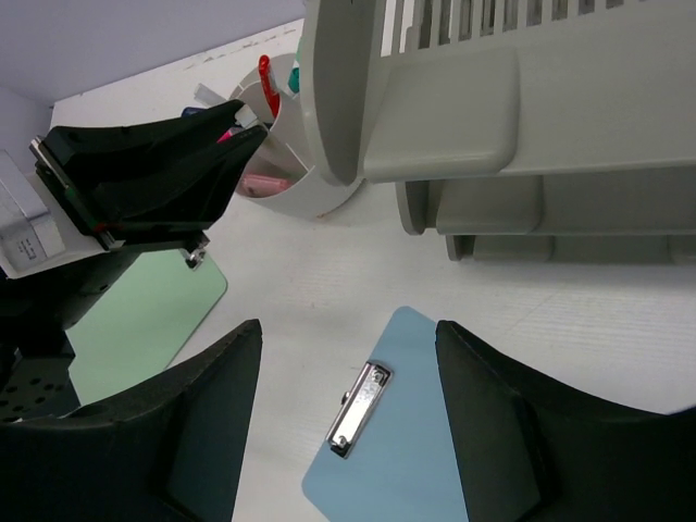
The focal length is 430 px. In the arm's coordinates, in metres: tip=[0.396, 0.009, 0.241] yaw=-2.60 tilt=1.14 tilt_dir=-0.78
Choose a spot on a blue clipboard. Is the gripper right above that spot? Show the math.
Blue clipboard: pixel (397, 475)
Where the gripper would land: (491, 351)
Offset right in the image ≈ -0.091 m
Offset up in the image ≈ -0.107 m
Image right, in the arm's axes = (cos(yaw), sin(yaw)) = (cos(-2.60), sin(-2.60)) = (-0.857, -0.516)
Image up, in the arm's axes = (-sin(yaw), cos(yaw)) = (0.516, -0.857)
Move = offset right · image right + offset up · image up = -0.091 · (-0.857, -0.516) + (-0.107) · (0.516, -0.857) = (0.023, 0.139) m
New position = tip + move = (0.396, 0.009) + (0.023, 0.139) = (0.419, 0.148) m
Distance to move = √(0.023² + 0.139²) = 0.141 m
Lined up (within 0.02 m)? 0.141 ≥ 0.02, so no
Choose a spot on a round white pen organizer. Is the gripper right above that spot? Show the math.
Round white pen organizer: pixel (284, 158)
Where the gripper would land: (491, 351)
Offset right in the image ≈ -0.159 m
Offset up in the image ≈ 0.181 m
Image right, in the arm's axes = (cos(yaw), sin(yaw)) = (cos(-2.60), sin(-2.60)) = (-0.857, -0.516)
Image up, in the arm's axes = (-sin(yaw), cos(yaw)) = (0.516, -0.857)
Move = offset right · image right + offset up · image up = -0.159 · (-0.857, -0.516) + 0.181 · (0.516, -0.857) = (0.230, -0.073) m
New position = tip + move = (0.396, 0.009) + (0.230, -0.073) = (0.626, -0.064) m
Distance to move = √(0.230² + (-0.073)²) = 0.241 m
Lined up (within 0.02 m)? 0.241 ≥ 0.02, so no
